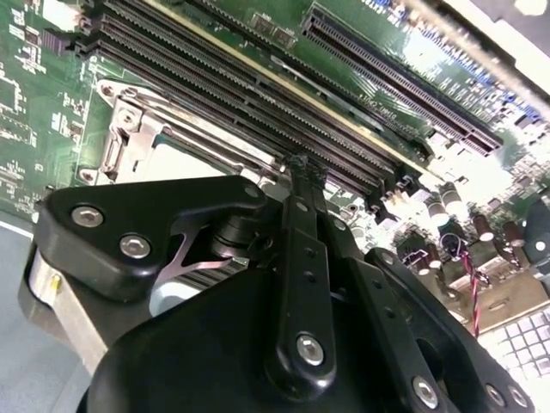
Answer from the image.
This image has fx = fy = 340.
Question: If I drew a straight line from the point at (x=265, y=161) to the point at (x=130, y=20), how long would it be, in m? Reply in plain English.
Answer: The segment joining the point at (x=265, y=161) and the point at (x=130, y=20) has a length of 0.076 m.

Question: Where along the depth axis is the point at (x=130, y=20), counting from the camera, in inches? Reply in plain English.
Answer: The point at (x=130, y=20) is at a depth of 4.8 in.

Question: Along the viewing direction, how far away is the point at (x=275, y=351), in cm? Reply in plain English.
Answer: The depth of the point at (x=275, y=351) is 6.1 cm.

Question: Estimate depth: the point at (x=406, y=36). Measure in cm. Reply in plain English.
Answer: The point at (x=406, y=36) appears at a camera distance of 11.9 cm.

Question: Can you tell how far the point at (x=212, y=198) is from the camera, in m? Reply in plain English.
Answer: Relative to the camera, the point at (x=212, y=198) sits at a depth of 0.100 m.

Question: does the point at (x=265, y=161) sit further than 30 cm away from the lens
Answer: no

